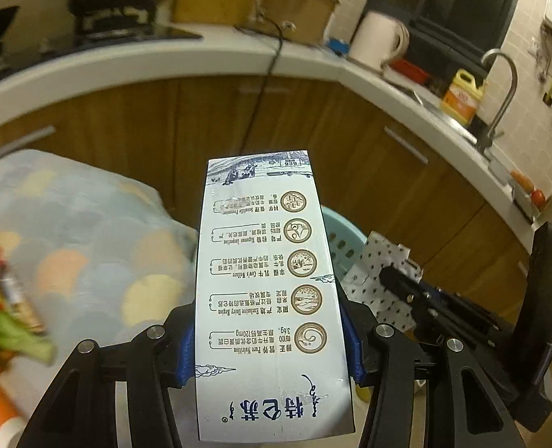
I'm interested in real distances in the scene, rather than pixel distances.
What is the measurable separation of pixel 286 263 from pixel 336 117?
67.9 centimetres

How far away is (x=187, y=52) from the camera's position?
31.2cm

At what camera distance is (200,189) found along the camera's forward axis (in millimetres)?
609

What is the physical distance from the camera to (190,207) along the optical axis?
0.63m

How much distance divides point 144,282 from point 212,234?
116 millimetres

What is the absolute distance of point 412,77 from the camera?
849mm

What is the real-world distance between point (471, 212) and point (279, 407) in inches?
24.53

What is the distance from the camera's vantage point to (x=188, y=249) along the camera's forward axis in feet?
0.80

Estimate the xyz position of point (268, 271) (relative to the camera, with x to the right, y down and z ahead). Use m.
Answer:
(-0.003, 0.019, 0.098)

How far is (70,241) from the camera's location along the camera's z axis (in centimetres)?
17.0

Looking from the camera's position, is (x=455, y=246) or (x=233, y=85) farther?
(x=455, y=246)

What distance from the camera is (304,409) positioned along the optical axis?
68 mm

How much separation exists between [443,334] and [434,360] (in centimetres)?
4.9

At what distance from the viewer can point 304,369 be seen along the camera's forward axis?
7.6cm

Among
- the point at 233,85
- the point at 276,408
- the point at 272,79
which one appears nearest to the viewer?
the point at 276,408

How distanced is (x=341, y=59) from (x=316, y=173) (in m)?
0.42

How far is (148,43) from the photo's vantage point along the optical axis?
29.3cm

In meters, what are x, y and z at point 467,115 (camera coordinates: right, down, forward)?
(0.771, -0.433, 0.704)

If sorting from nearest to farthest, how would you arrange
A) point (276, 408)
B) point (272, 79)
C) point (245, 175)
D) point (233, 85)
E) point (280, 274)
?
1. point (276, 408)
2. point (280, 274)
3. point (245, 175)
4. point (233, 85)
5. point (272, 79)

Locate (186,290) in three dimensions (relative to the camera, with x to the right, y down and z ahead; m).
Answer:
(-0.073, 0.055, 0.190)

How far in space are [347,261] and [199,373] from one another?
0.35 metres

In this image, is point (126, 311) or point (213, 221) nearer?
point (213, 221)

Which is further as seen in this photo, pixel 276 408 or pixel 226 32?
pixel 226 32
